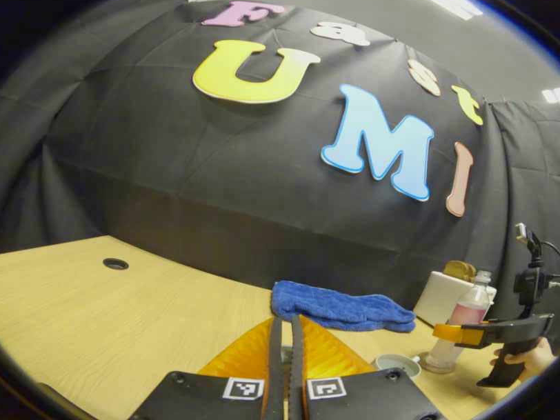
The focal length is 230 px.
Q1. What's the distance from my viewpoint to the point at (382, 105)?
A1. 0.595 m from the camera.

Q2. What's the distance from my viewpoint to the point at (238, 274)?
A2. 0.528 m from the camera.

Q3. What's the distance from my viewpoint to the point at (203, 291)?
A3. 0.398 m from the camera.

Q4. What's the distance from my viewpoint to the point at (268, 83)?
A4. 0.524 m from the camera.

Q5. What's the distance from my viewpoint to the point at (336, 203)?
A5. 0.552 m from the camera.

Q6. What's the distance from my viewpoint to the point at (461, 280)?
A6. 0.408 m from the camera.

